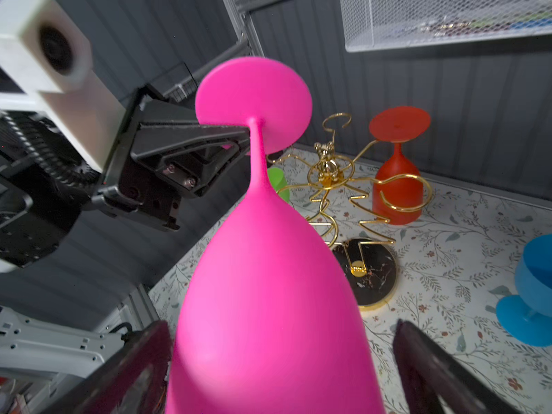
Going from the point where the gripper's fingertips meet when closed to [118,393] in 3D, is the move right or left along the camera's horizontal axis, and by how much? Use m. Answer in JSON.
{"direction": "left", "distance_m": 0.043}

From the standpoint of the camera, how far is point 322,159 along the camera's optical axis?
30.7cm

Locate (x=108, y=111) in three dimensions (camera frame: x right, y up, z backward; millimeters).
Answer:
(-117, 63, -164)

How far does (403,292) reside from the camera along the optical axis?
1.520 feet

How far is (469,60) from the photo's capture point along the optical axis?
1.363ft

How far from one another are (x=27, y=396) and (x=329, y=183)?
3.195ft

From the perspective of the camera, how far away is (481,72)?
0.41m

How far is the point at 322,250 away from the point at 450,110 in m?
0.59

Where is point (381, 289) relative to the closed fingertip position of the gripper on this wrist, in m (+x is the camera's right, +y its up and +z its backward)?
(0.211, -0.107, -0.367)

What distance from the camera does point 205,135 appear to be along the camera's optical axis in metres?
0.15

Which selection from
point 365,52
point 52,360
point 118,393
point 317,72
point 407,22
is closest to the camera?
point 118,393

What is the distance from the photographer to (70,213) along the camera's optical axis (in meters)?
0.23

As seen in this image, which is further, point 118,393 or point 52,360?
point 52,360

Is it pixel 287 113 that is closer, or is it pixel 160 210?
pixel 287 113

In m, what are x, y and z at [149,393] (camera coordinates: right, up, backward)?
(-0.042, -0.059, -0.081)

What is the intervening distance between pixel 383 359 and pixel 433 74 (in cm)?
53.5

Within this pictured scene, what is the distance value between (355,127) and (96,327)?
0.98m

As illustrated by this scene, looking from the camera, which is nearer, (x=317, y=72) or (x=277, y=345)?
(x=277, y=345)

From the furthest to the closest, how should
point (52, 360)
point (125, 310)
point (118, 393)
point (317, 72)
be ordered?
point (125, 310) → point (317, 72) → point (52, 360) → point (118, 393)

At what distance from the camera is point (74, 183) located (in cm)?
18.4

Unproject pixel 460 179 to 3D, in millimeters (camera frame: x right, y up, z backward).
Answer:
(480, 68, -588)

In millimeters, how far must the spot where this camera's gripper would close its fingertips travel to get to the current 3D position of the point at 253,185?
59

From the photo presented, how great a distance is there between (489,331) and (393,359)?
160 millimetres

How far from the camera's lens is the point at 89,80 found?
0.15 meters

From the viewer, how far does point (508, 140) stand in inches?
18.04

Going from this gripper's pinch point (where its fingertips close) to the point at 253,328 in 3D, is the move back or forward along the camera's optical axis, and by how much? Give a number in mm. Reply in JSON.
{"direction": "back", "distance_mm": 29}

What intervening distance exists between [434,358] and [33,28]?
20.0 centimetres
